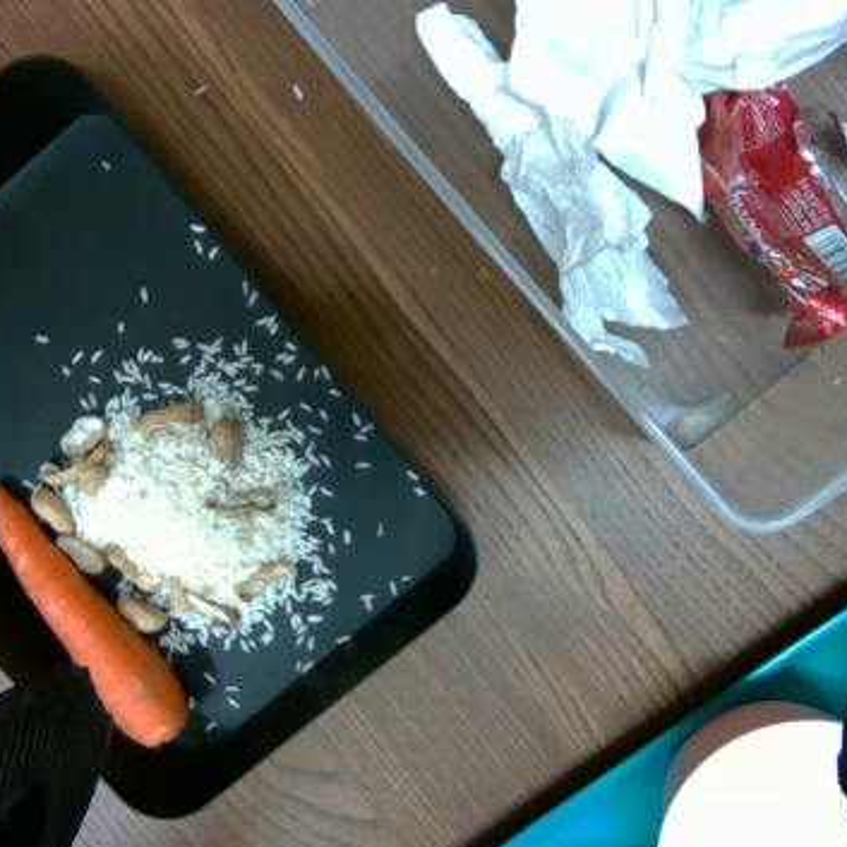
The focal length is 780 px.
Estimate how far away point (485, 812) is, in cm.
36.2
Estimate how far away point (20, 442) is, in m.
0.339
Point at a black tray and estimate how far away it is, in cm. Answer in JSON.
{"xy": [5, 243], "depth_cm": 33.1}
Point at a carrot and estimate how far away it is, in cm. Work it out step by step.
Location: (140, 692)
Edge pixels: (0, 488), (171, 737)
Size in the image = √((171 - 0)² + (737 - 488)²) = 302 px
Real size ≈ 13.0 cm
Distance from the camera = focal length × real size / size in the image = 780 × 13.0 / 302 = 33.6 cm
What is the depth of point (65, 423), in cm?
33.8
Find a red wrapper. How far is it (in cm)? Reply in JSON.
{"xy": [769, 195], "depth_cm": 30.9}
